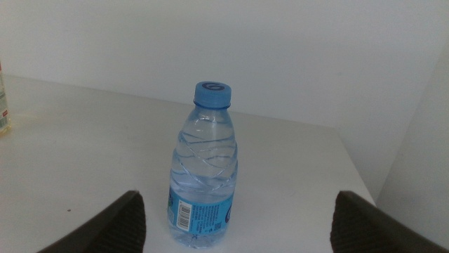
- Is the blue cap @ (212, 91) wider than 6cm across?
= No
- In the image, should the blue cap @ (212, 91) move up or down to reach the bottle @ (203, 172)?
= down
